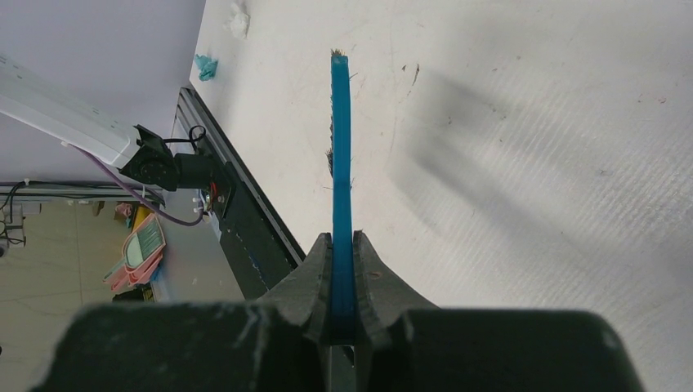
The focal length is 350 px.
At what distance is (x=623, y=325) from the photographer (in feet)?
0.616

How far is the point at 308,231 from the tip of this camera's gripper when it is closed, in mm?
267

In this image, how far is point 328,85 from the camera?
39.1 centimetres

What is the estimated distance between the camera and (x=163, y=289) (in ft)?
2.973

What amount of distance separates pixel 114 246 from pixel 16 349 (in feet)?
3.182

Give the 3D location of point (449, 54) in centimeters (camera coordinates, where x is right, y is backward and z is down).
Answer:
(8.0, -27.4, -11.3)

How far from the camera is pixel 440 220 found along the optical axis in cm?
27.6

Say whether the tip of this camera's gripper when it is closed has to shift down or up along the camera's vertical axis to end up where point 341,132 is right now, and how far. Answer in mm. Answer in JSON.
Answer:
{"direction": "up", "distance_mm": 40}

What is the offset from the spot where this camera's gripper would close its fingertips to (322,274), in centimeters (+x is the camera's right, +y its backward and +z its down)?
(-0.5, 5.4, 0.3)

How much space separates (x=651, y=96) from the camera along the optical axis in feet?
0.595

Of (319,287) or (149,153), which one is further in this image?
(149,153)

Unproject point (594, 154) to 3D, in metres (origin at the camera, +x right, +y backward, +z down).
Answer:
(0.141, -0.199, -0.025)

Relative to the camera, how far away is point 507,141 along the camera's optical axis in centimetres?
23.8

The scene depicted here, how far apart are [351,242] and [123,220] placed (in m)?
3.642

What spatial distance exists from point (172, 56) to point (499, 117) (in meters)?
0.772

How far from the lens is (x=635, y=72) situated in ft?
0.612

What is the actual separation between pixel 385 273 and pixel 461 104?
0.676 ft

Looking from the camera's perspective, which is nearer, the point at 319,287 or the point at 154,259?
the point at 319,287

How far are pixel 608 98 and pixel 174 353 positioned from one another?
24.1 centimetres

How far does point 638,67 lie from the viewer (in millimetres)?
186

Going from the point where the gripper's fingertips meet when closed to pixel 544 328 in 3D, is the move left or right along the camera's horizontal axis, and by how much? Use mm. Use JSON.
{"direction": "right", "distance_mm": 20}

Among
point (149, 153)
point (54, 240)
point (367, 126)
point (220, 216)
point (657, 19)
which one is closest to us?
point (657, 19)

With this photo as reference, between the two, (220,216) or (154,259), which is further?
(154,259)

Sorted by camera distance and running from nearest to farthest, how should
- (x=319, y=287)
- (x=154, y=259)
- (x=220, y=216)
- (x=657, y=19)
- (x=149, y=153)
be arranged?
(x=319, y=287)
(x=657, y=19)
(x=149, y=153)
(x=220, y=216)
(x=154, y=259)

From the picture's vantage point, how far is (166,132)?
873mm

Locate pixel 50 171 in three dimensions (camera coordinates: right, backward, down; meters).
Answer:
(-0.663, -0.779, -0.063)

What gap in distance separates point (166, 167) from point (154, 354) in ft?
2.005
